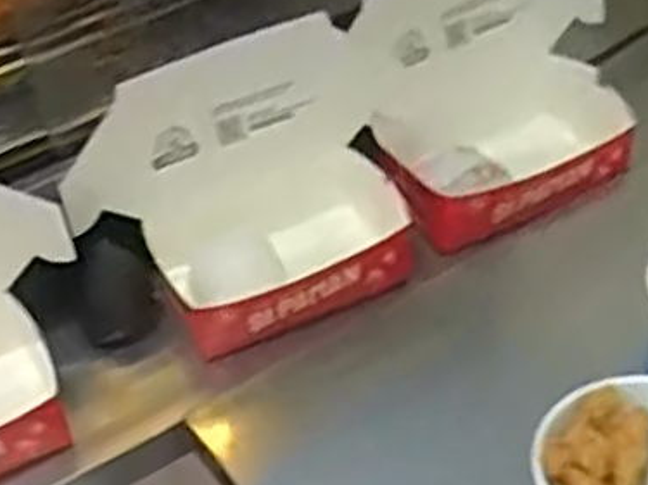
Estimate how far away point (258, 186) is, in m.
0.781
